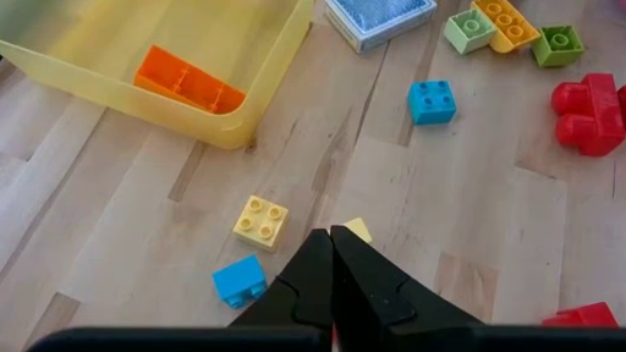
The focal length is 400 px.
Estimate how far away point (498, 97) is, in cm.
36.1
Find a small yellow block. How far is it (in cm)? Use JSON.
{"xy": [263, 216], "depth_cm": 29.6}
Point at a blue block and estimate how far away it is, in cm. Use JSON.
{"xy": [239, 280], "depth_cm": 26.4}
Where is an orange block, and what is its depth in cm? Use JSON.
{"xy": [169, 77], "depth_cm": 31.2}
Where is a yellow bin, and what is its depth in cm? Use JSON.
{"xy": [73, 18], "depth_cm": 41.0}
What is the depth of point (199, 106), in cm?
31.9
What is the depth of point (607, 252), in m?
0.298
